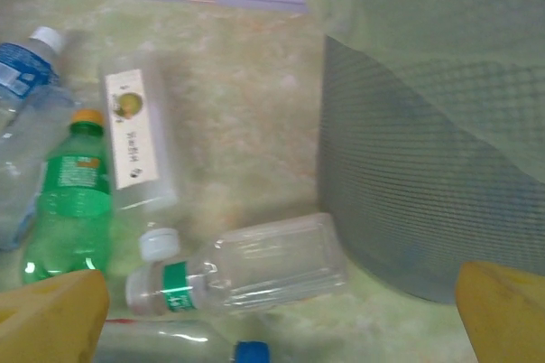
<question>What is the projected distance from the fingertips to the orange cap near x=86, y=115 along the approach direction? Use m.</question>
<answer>0.245 meters</answer>
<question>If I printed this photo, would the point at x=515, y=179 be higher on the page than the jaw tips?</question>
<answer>yes</answer>
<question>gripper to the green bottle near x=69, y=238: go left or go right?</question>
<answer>left</answer>
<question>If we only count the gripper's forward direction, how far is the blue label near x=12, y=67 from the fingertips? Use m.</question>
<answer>0.274 meters</answer>
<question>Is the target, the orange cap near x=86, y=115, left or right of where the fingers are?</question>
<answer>left</answer>
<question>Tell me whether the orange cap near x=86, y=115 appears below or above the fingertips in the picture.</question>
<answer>above</answer>
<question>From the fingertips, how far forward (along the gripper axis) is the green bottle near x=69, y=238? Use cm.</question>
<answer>13.9 centimeters</answer>
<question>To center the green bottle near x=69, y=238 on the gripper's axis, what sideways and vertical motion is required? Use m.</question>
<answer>left by 0.155 meters, then down by 0.100 meters</answer>
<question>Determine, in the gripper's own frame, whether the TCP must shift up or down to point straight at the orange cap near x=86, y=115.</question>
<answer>down</answer>
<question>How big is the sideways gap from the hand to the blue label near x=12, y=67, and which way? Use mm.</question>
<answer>left by 260 millimeters</answer>
